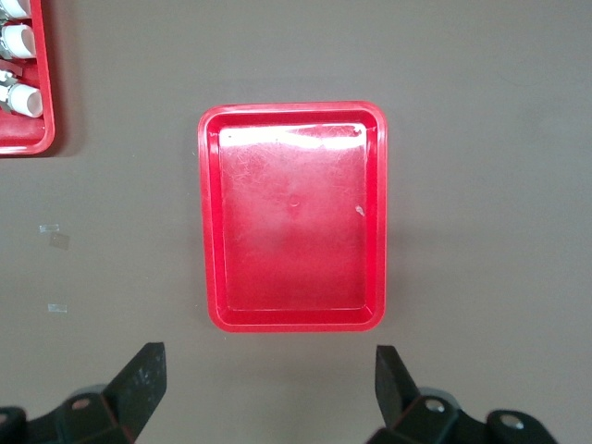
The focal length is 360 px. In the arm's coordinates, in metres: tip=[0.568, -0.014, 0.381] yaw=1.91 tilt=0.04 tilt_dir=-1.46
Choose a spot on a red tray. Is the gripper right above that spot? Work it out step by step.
Red tray: pixel (296, 222)
Going straight down, the gripper lands at: (299, 235)
Gap right in the picture ≈ -0.004 m
Gap up in the picture ≈ 0.021 m
Picture right, in the arm's axes = (cos(yaw), sin(yaw)) = (cos(1.91), sin(1.91)) = (-0.333, 0.943)
Picture up, in the arm's axes = (-sin(yaw), cos(yaw)) = (-0.943, -0.333)
Move = gap right · picture right + gap up · picture up = -0.004 · (-0.333, 0.943) + 0.021 · (-0.943, -0.333) = (-0.018, -0.011) m
Target = tip + move = (0.568, -0.014) + (-0.018, -0.011) = (0.550, -0.025) m
Length of the move = √((-0.018)² + (-0.011)²) = 0.021 m
Lined up (within 0.02 m)? 0.021 ≥ 0.02, so no
